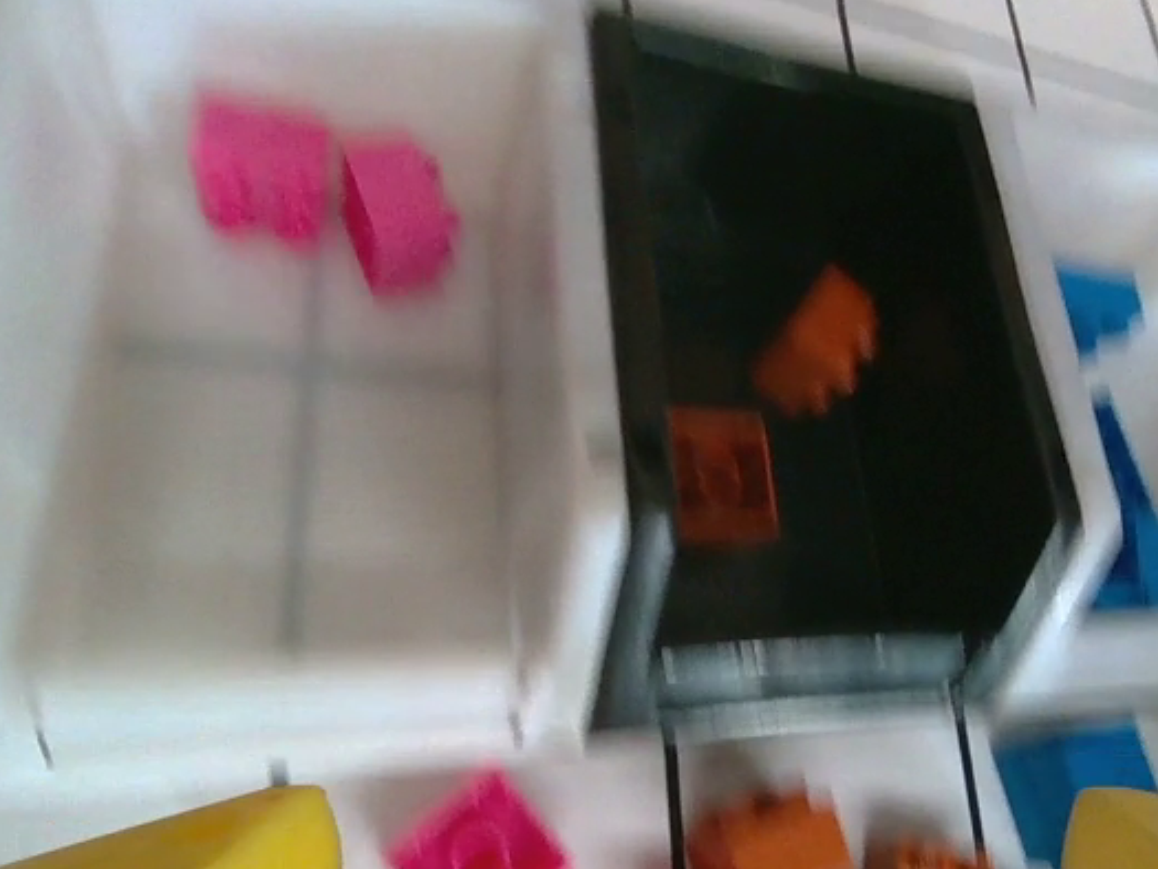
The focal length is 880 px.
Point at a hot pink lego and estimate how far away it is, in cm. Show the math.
Location: (404, 230)
Opposite edges: (375, 139), (424, 287)
Span in pixels = √((424 − 375)² + (287 − 139)²) = 156 px
True span ≈ 4.1 cm
Distance = focal length × true span ÷ span in pixels = 880 × 4.1 ÷ 156 = 23.1 cm
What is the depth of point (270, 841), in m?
0.081
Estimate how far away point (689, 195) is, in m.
0.279
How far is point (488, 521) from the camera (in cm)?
24.4
